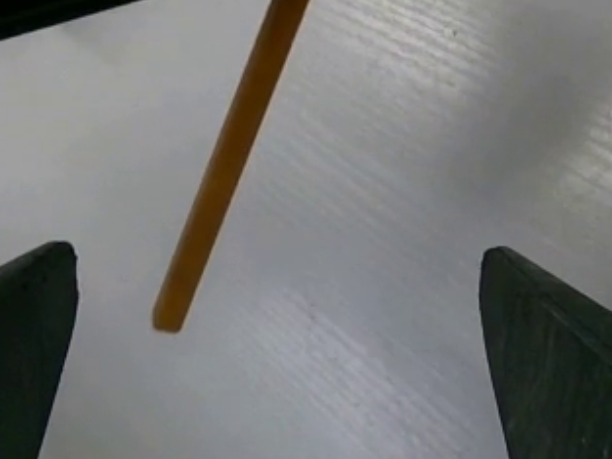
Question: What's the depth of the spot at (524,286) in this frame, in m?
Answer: 0.119 metres

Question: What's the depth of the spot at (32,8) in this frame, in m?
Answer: 0.100 metres

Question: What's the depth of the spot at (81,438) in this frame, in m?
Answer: 0.324 metres

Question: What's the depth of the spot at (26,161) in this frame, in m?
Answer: 0.343 metres

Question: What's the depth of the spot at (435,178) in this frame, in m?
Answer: 0.250 metres

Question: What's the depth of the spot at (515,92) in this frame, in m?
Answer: 0.237 metres

